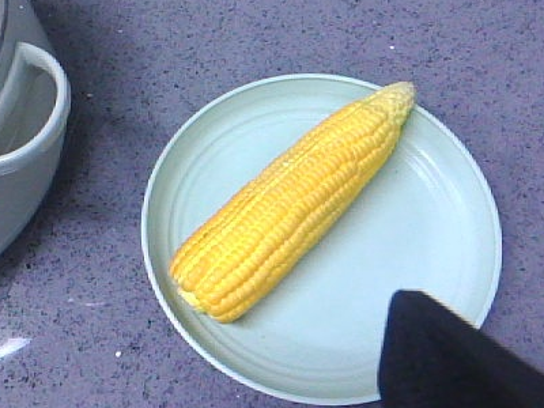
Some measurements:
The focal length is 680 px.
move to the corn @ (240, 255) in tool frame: right: 3.4 cm, down: 9.6 cm, forward: 21.1 cm
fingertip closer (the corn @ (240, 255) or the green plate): the corn
